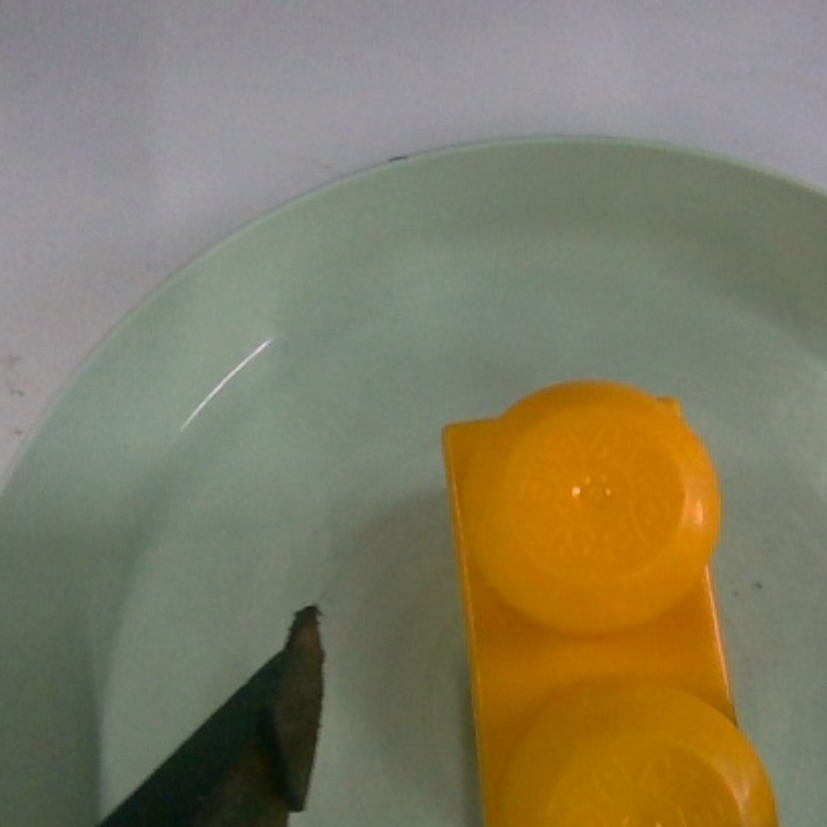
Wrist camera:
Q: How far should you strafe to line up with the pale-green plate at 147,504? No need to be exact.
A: Left 66 mm
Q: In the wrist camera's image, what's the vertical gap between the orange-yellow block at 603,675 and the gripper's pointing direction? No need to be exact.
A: Up 9 mm
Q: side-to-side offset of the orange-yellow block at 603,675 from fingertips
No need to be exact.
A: Right 2 mm
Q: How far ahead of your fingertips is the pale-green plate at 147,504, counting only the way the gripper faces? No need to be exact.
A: ~38 mm
